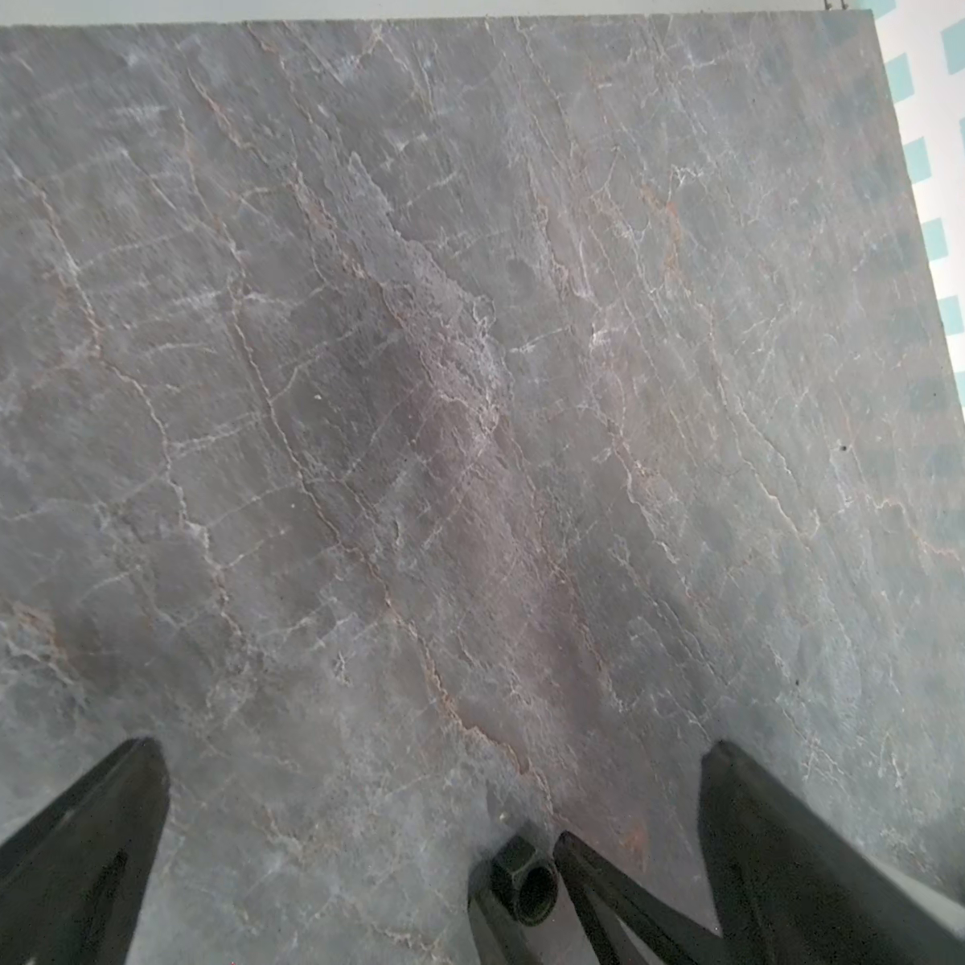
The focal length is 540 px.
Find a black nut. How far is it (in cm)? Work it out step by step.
Location: (524, 882)
Endpoints: (496, 853), (552, 909)
Span in pixels = sqrt((552 - 496)^2 + (909 - 853)^2) = 79 px
Actual span: about 2.5 cm
Depth = focal length * actual span / span in pixels = 540 * 2.5 / 79 = 17.1 cm
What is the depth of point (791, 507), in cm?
29.4
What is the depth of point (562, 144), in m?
0.22
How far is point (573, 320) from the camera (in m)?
0.22
